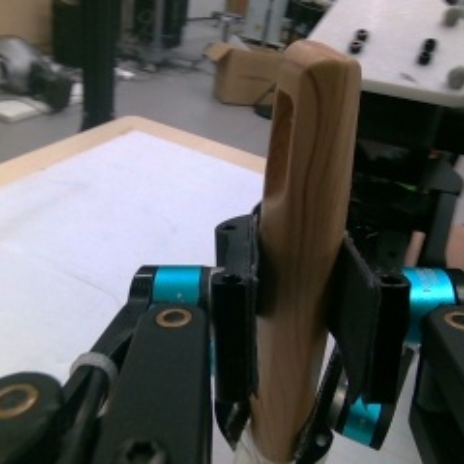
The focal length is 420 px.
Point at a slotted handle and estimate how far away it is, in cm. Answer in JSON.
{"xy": [310, 145], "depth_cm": 7.8}
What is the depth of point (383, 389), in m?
0.08
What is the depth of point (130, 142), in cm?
63.6
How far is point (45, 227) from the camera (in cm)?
42.7
